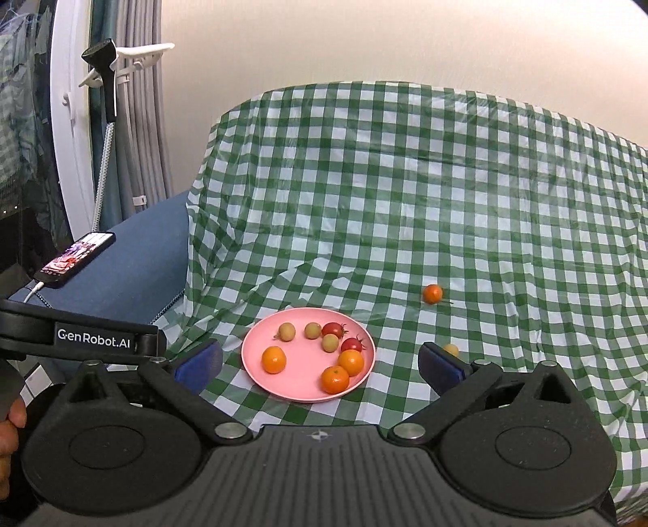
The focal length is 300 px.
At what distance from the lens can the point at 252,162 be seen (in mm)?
712

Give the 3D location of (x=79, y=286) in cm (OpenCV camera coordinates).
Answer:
(-34.3, 2.1, 32.9)

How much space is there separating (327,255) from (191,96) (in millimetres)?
805

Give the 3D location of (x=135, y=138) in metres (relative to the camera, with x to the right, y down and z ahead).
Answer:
(-0.643, -0.458, 0.829)

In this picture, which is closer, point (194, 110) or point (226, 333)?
point (226, 333)

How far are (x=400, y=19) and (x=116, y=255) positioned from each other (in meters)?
0.94

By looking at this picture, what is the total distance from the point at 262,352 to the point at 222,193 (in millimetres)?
415

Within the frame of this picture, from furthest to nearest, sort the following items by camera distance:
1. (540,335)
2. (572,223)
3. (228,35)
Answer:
(228,35), (572,223), (540,335)

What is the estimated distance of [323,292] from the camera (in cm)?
59.7

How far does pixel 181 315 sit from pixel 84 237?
0.770 feet

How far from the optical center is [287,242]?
2.294 feet

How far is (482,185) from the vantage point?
25.44 inches

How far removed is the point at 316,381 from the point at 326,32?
36.73 inches

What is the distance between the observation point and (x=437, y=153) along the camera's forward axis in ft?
2.18

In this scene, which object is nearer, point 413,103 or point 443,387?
point 443,387

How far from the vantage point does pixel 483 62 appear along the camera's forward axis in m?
0.64

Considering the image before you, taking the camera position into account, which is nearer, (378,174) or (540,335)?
(540,335)

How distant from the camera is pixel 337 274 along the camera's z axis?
2.122 ft

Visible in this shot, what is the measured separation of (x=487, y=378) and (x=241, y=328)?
473mm

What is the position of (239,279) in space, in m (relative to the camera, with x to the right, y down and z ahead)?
(-0.170, 0.018, 0.613)

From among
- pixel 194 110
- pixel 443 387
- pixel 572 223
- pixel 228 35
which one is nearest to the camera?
pixel 443 387

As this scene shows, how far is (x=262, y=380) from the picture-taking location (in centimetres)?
39.9

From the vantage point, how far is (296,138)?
0.72 metres
